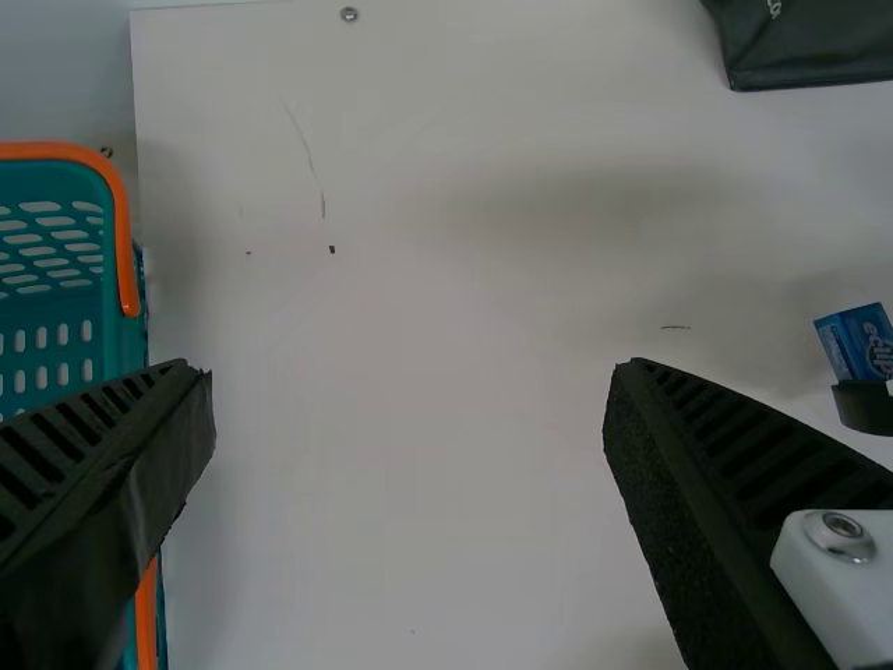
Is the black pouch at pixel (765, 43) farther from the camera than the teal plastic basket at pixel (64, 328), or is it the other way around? The teal plastic basket
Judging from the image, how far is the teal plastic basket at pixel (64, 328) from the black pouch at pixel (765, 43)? 64.9 centimetres
